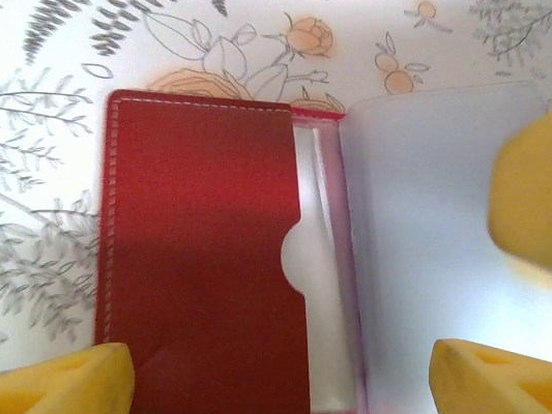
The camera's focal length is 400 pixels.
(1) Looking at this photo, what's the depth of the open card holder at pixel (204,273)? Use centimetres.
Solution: around 11.4 cm
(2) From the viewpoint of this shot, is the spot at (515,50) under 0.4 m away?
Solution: yes
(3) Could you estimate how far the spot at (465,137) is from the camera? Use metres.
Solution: around 0.121 m
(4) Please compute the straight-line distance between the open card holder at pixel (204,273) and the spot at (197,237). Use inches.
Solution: around 0.4 in
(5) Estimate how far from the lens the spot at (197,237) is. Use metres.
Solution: around 0.116 m
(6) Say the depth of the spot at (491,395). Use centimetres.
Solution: around 6.8 cm
